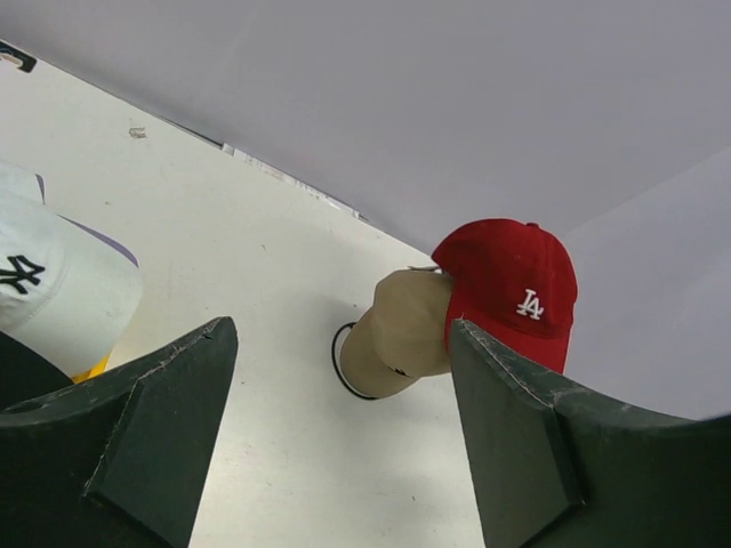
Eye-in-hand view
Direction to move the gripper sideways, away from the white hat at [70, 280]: right.
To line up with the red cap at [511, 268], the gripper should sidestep right.
